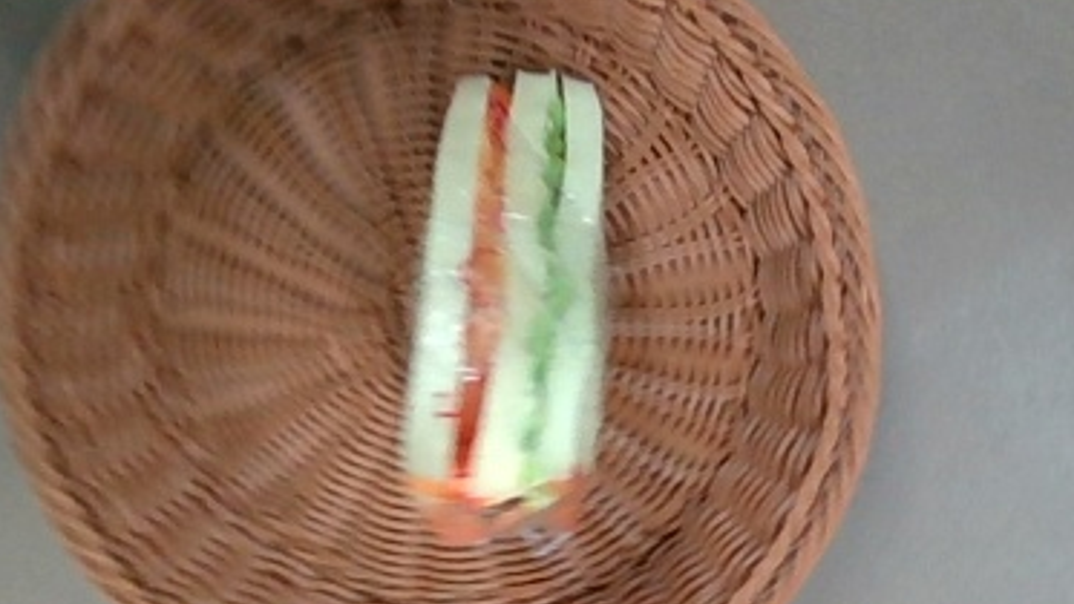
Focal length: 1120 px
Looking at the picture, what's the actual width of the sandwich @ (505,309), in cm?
around 5.2 centimetres
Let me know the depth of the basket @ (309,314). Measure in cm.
around 40.0 centimetres
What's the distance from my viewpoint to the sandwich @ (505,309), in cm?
around 30.1 centimetres
